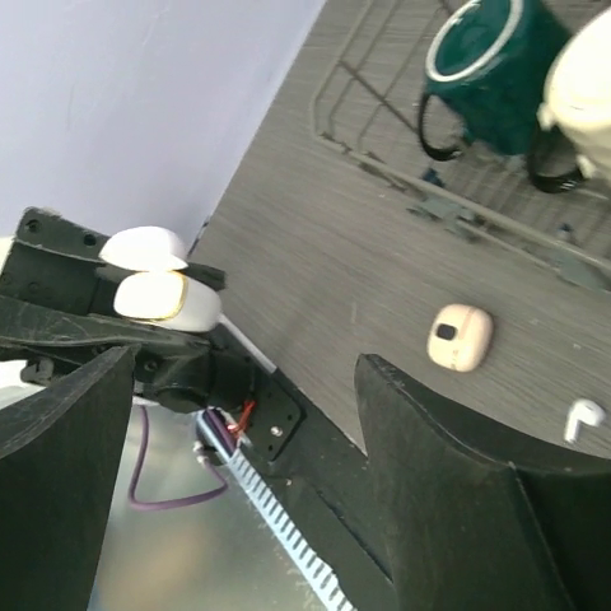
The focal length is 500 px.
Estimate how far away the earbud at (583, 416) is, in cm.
33.7
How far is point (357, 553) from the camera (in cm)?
42.7
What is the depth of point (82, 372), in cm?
12.3
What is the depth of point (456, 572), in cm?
7.9
